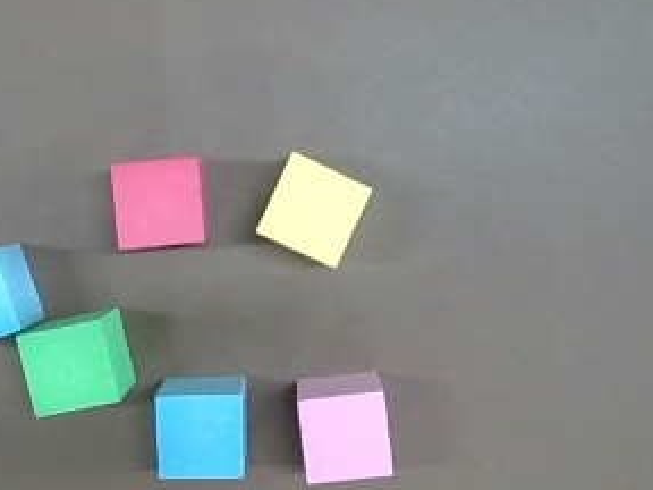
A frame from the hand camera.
**Question:** Moving from the green block near (75, 357) to the matte purple foam cube near (343, 409), does the horizontal pixel coordinate increase?
**Answer:** Yes

**Question:** If the green block near (75, 357) and the matte purple foam cube near (343, 409) were accidentally swapped, on which side of the matte purple foam cube near (343, 409) would the green block near (75, 357) then be, left or right?
**Answer:** Right

**Question:** Reading the photo row by row from the bottom, which of the red-pink cube near (155, 191) or the green block near (75, 357) would you reach first?
**Answer:** The green block

